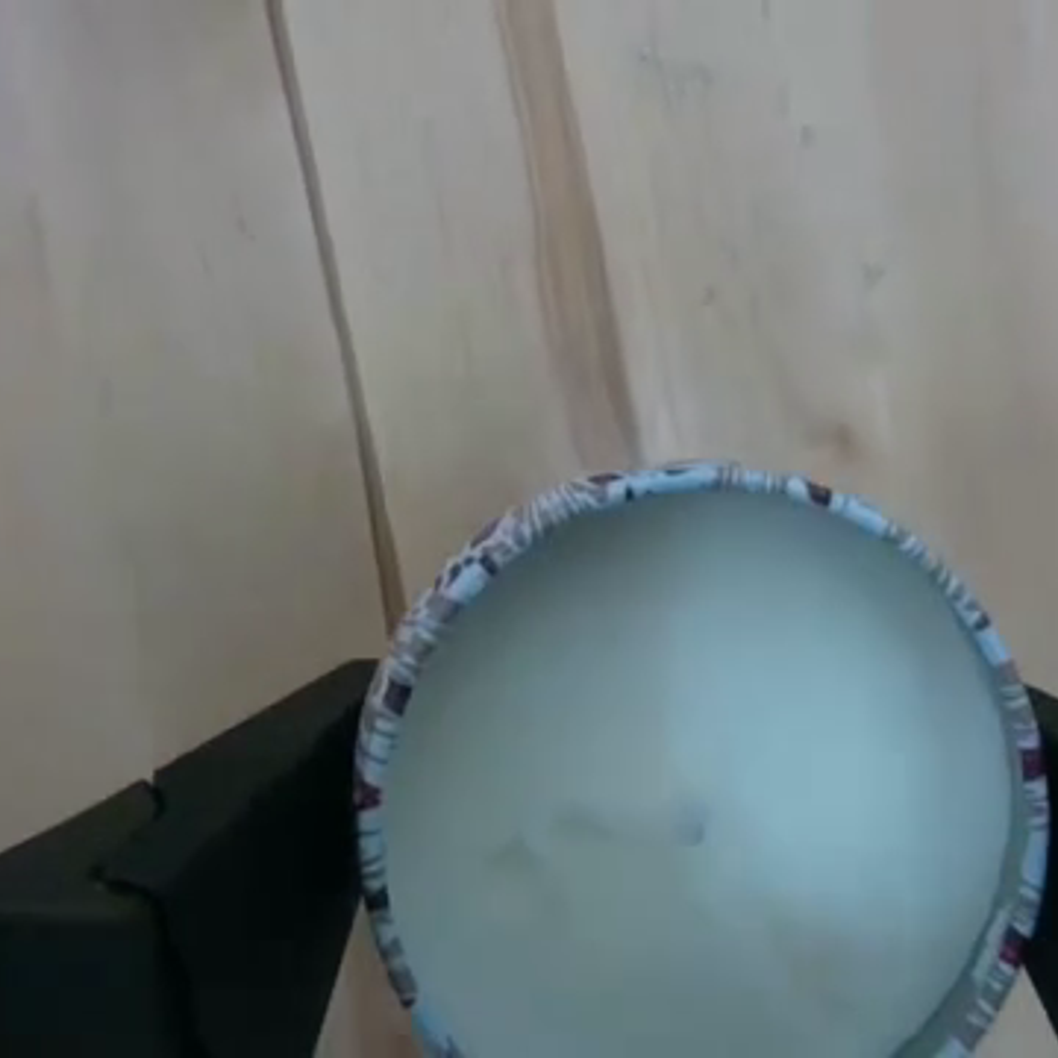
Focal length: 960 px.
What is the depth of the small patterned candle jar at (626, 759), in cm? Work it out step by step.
Actual size ≈ 6.0 cm
Endpoints: (354, 759), (1041, 759)
Size in pixels = 1041 - 354 = 687 px
Distance from the camera = focal length * actual size / size in pixels = 960 * 6.0 / 687 = 8.4 cm
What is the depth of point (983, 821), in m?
0.09
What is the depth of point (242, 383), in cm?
15.2
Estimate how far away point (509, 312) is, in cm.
15.6
